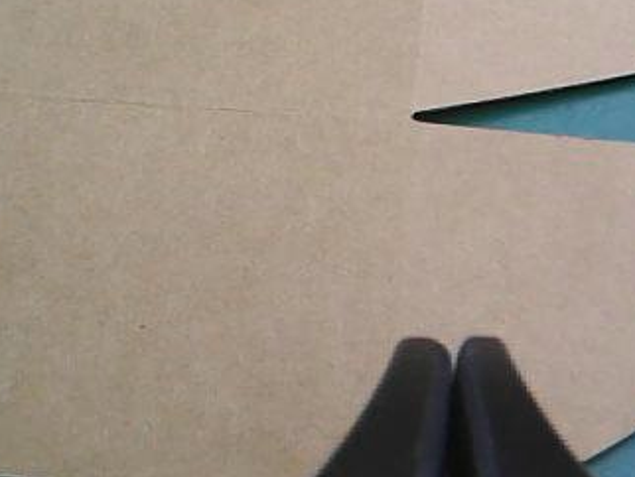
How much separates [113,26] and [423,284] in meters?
0.120

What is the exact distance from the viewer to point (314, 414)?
0.238m

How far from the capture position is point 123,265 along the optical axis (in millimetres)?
259

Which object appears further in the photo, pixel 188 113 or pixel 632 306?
pixel 188 113

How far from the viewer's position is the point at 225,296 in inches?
9.92

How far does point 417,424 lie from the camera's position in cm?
9.7

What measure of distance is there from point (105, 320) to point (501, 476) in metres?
0.179

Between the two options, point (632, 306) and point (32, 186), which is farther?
point (32, 186)

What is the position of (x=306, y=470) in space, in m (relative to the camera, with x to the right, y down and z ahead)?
(-0.002, 0.053, 0.233)

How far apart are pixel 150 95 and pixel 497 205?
10.2cm

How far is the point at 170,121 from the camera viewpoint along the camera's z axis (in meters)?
0.274

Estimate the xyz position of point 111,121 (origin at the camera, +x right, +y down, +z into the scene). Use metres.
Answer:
(-0.056, -0.033, 0.276)

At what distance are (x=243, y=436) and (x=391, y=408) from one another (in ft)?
0.469

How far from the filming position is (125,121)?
275mm

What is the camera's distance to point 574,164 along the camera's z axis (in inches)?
9.98

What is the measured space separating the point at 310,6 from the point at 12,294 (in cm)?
11.2

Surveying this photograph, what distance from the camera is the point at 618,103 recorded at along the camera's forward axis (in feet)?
0.853

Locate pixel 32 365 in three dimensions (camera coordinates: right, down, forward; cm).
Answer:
(-6.8, 3.0, 25.1)

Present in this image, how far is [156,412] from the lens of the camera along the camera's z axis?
0.243 meters

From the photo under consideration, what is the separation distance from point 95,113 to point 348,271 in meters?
0.085

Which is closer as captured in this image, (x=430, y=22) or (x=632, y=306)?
(x=632, y=306)
